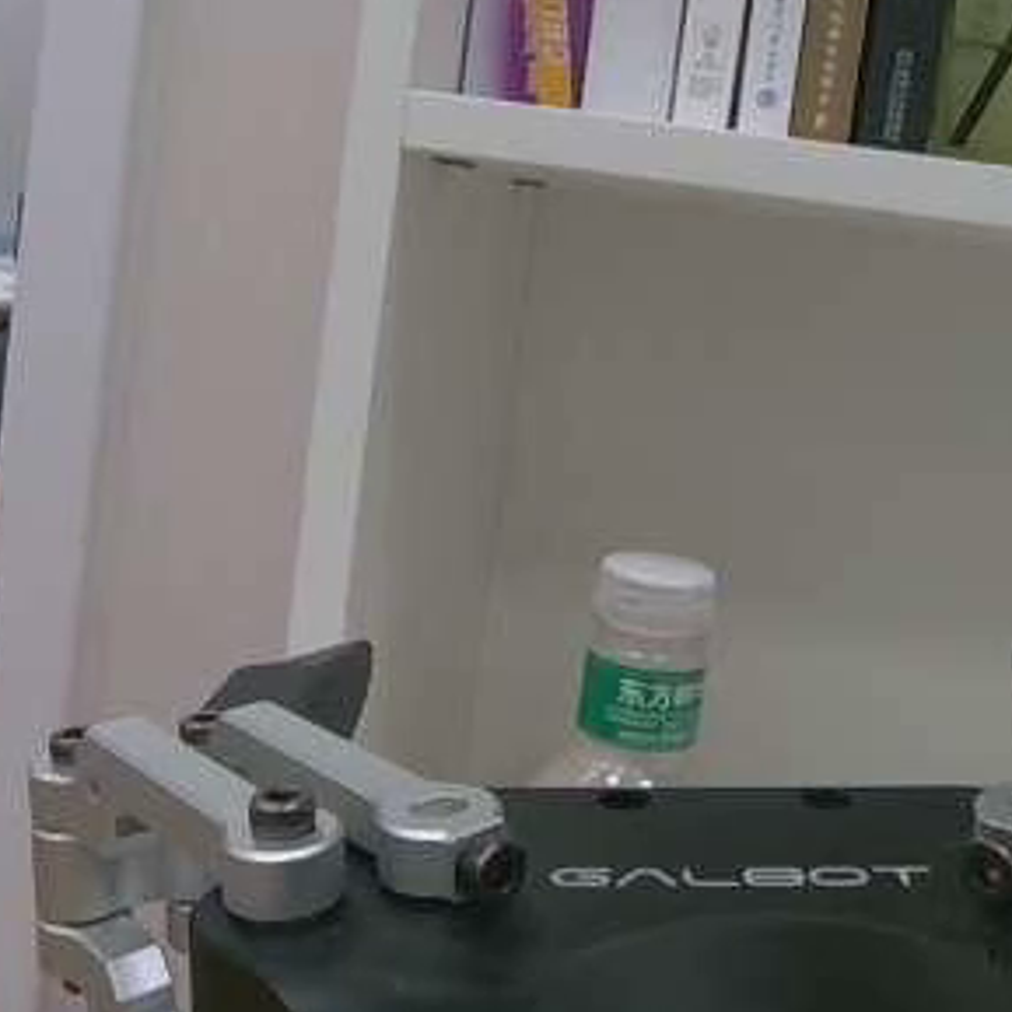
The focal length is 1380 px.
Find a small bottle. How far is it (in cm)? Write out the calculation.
Position in the image: (639, 709)
Endpoints: (585, 664), (702, 700)
Size in pixels = sqrt((702 - 585)^2 + (700 - 664)^2) = 122 px
Actual size ≈ 4.0 cm
Distance from the camera = focal length * actual size / size in pixels = 1380 * 4.0 / 122 = 45.2 cm
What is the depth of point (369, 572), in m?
0.45
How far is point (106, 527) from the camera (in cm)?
70.2
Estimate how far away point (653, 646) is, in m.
0.44
